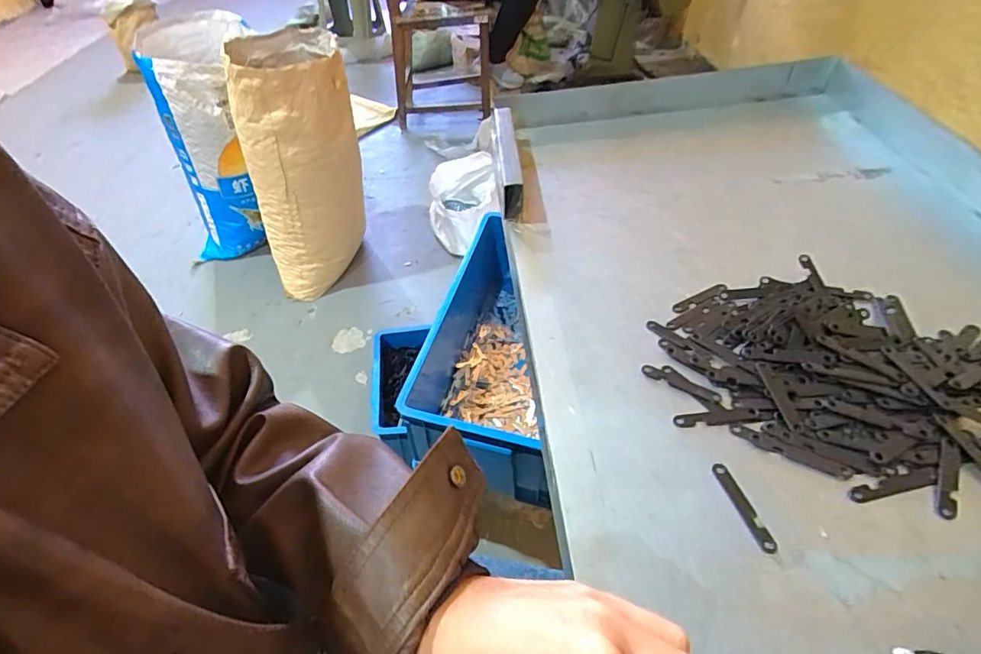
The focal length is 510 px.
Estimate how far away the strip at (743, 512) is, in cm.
28.9
